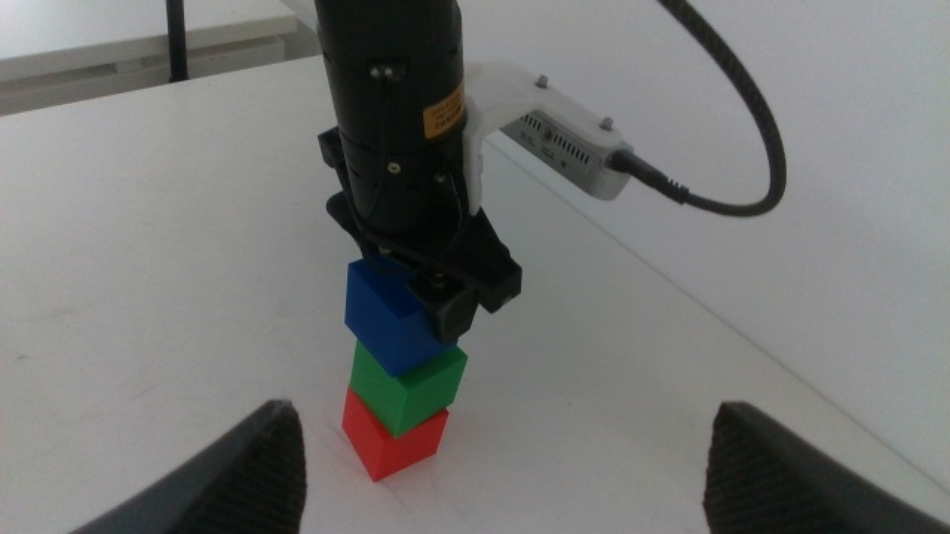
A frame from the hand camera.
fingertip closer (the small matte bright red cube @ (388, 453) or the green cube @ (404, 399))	the green cube
